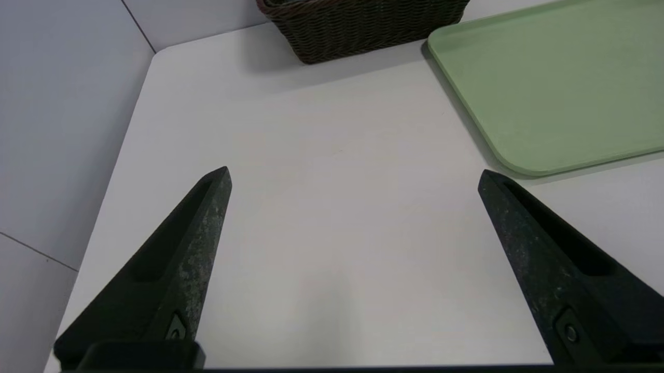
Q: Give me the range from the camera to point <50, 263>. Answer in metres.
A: 0.330 metres.
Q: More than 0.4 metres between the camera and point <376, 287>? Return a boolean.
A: False
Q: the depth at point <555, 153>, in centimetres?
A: 31.0 centimetres.
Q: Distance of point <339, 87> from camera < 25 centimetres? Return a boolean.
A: False
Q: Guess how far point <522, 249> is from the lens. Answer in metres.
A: 0.097 metres.
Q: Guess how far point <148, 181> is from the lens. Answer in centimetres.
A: 38.4 centimetres.
